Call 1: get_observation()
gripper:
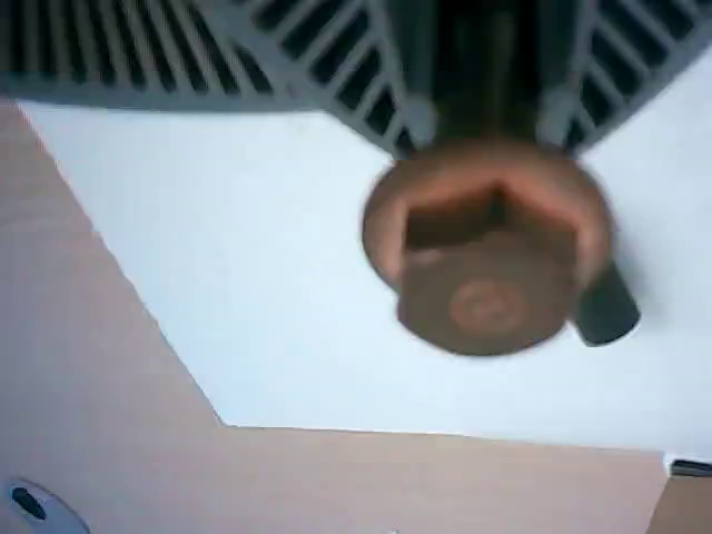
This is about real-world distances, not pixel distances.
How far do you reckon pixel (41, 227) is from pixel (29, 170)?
1.2 inches
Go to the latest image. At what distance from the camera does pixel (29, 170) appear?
10.2 inches
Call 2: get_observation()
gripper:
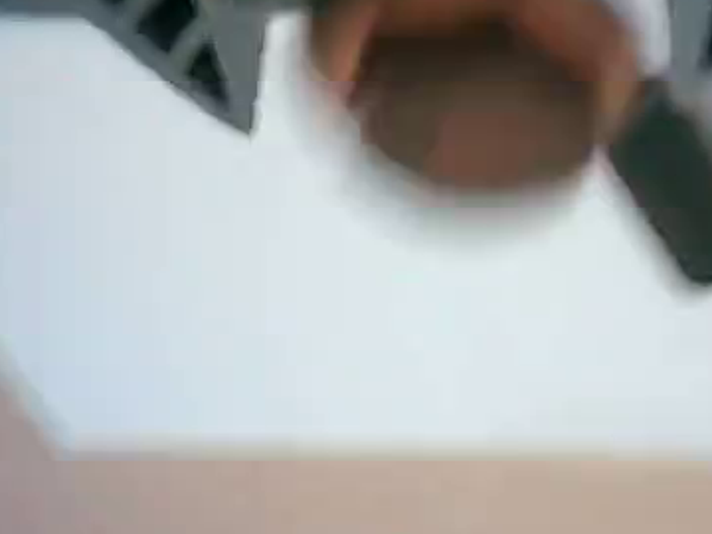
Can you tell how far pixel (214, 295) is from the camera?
12.1 inches
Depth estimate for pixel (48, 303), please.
12.1 inches
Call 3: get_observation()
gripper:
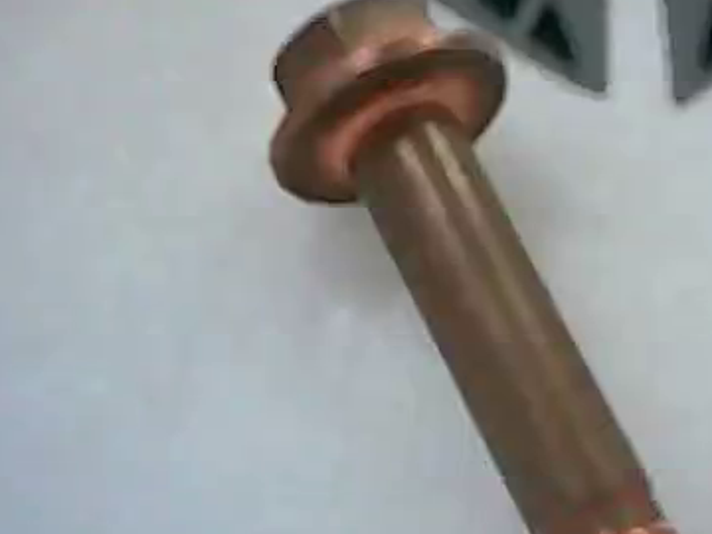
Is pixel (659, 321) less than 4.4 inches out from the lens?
No
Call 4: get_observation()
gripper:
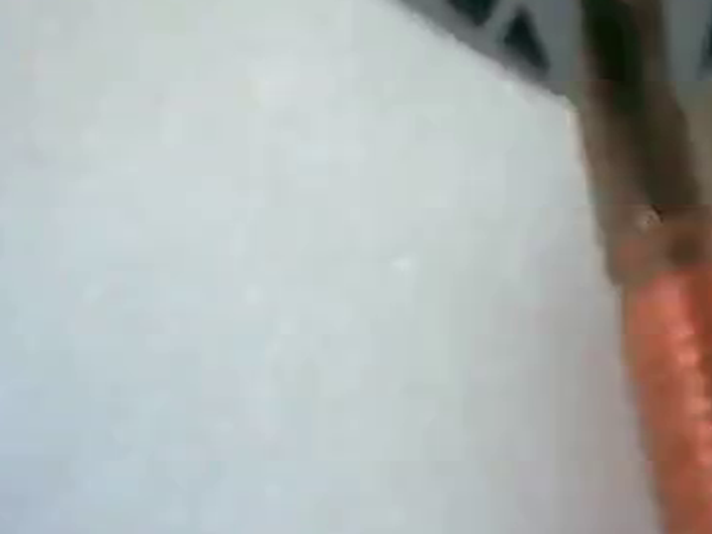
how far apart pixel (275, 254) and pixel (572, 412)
2.3 inches
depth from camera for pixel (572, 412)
6.0 inches
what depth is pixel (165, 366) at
5.7 inches
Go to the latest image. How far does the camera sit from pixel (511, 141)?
4.7 inches
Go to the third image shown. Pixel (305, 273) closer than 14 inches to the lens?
Yes
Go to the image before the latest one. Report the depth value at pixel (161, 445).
7.8 inches
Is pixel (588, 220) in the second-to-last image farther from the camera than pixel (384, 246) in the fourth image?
Yes
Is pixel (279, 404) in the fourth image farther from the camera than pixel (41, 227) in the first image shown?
No
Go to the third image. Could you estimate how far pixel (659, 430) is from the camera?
7.7 inches
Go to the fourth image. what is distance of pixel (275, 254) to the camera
5.2 inches
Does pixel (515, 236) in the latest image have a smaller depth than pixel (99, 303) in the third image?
Yes
